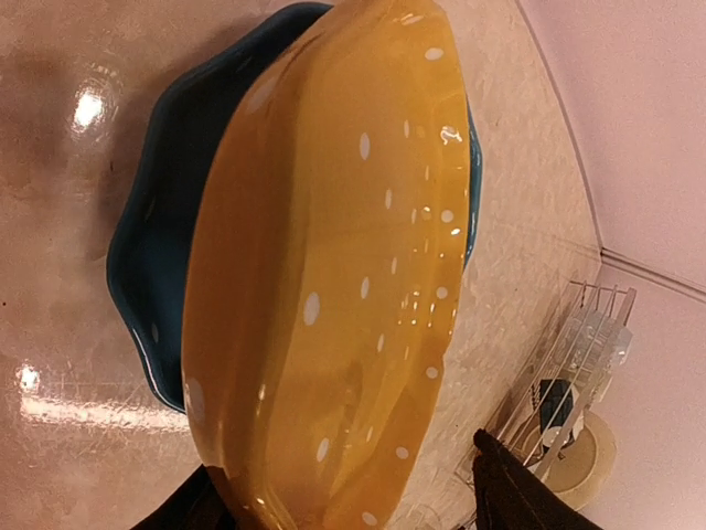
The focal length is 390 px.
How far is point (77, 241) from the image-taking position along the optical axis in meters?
0.107

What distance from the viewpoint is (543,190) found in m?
0.362

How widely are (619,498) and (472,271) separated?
845 mm

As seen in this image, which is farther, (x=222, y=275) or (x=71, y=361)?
(x=71, y=361)

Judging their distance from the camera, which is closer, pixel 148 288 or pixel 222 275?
pixel 222 275

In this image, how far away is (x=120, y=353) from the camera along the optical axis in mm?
129

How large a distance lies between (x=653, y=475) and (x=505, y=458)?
0.969 meters

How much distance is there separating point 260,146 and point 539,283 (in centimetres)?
45.7

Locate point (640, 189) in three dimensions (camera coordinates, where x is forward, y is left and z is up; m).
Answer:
(0.467, -0.428, 0.115)

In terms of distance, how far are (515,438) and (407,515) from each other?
202mm

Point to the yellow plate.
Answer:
[332,277]

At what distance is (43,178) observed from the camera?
92 mm

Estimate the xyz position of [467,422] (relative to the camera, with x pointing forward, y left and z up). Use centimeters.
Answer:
(43.3, -13.6, -18.9)

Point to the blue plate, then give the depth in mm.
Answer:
(149,277), 109 mm

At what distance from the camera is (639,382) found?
72.3cm

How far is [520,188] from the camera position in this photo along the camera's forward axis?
1.041 feet

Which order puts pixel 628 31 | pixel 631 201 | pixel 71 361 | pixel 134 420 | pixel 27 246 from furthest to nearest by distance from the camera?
1. pixel 631 201
2. pixel 628 31
3. pixel 134 420
4. pixel 71 361
5. pixel 27 246

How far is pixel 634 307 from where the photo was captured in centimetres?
77.9

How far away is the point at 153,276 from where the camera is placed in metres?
0.111
